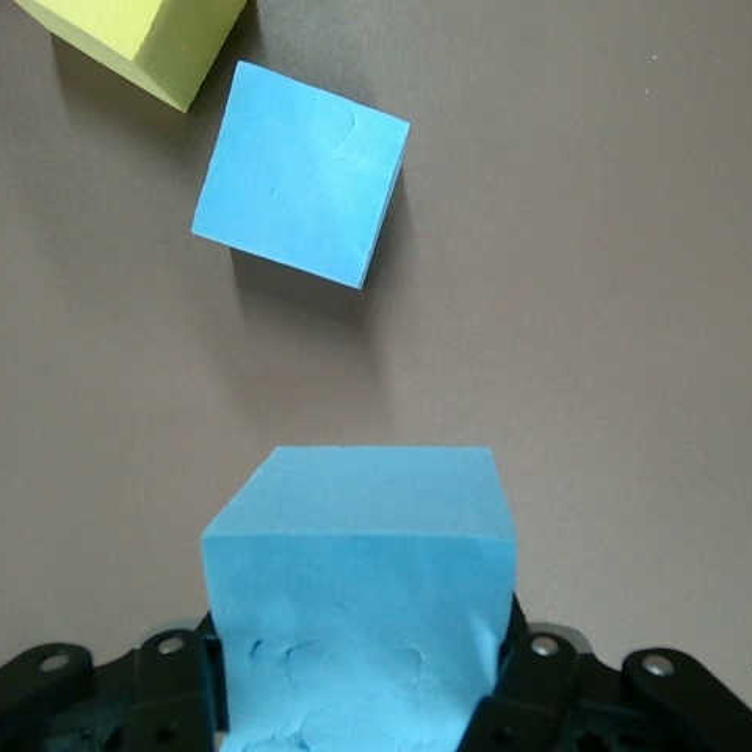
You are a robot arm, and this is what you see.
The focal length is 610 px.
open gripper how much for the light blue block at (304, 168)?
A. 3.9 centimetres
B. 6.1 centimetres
B
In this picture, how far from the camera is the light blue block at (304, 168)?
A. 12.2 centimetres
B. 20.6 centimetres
B
